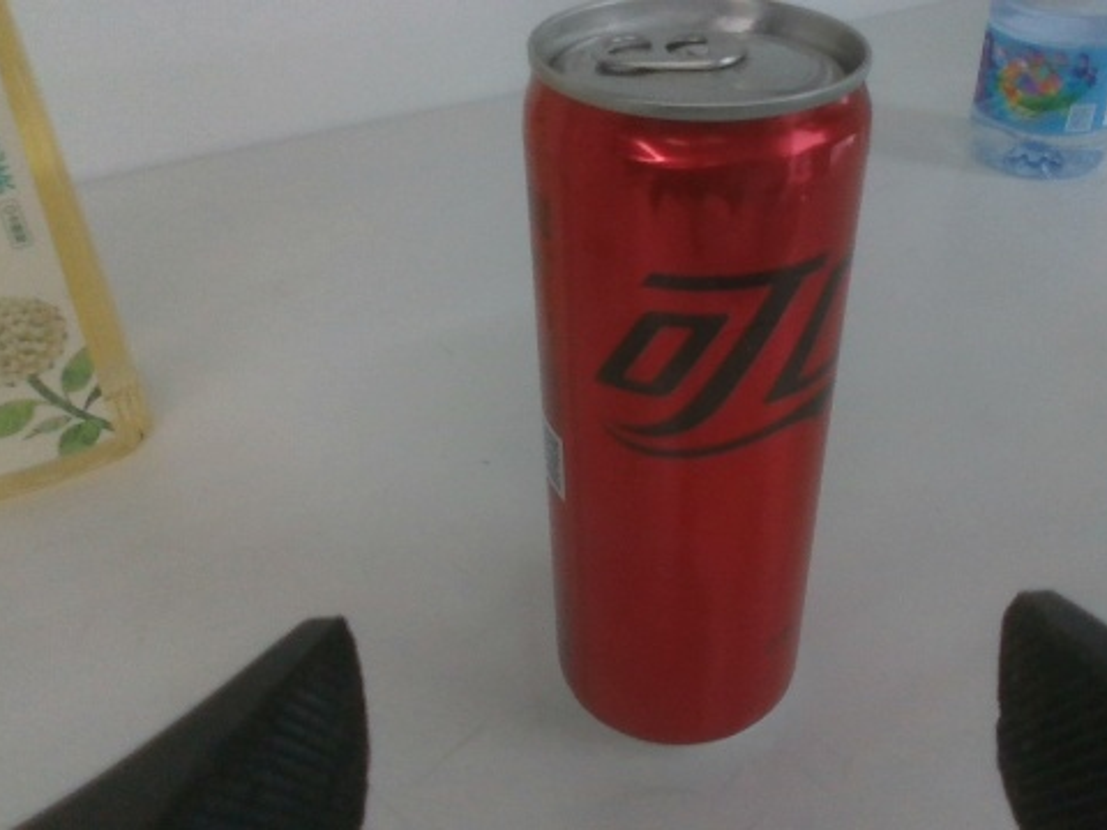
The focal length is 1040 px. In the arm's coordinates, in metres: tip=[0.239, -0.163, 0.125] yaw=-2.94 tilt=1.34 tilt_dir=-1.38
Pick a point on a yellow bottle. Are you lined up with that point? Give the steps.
Yellow bottle: at (31, 404)
Where the gripper would land if lowered straight down: below the image
Gap right in the image ≈ -0.175 m
Gap up in the image ≈ 0.166 m
Image right, in the arm's axes = (cos(yaw), sin(yaw)) = (cos(-2.94), sin(-2.94)) = (-0.980, -0.200)
Image up, in the arm's axes = (-sin(yaw), cos(yaw)) = (0.200, -0.980)
Move = gap right × image right + gap up × image up = -0.175 × (-0.980, -0.200) + 0.166 × (0.200, -0.980) = (0.205, -0.128) m
Goal = tip + move = (0.239, -0.163) + (0.205, -0.128) = (0.444, -0.291) m
Length of the move = √(0.205² + (-0.128)²) = 0.242 m
Lined up (within 0.02 m)? 0.242 ≥ 0.02, so no
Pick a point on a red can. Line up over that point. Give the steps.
Red can: at (695, 102)
Where the gripper would land if lowered straight down: below the image
Gap right in the image ≈ 0.001 m
Gap up in the image ≈ 0.067 m
Image right, in the arm's axes = (cos(yaw), sin(yaw)) = (cos(-2.94), sin(-2.94)) = (-0.980, -0.200)
Image up, in the arm's axes = (-sin(yaw), cos(yaw)) = (0.200, -0.980)
Move = gap right × image right + gap up × image up = 0.001 × (-0.980, -0.200) + 0.067 × (0.200, -0.980) = (0.012, -0.066) m
Goal = tip + move = (0.239, -0.163) + (0.012, -0.066) = (0.251, -0.229) m
Length of the move = √(0.012² + (-0.066)²) = 0.067 m
Lined up before the move (within 0.02 m)? 0.067 ≥ 0.02, so no
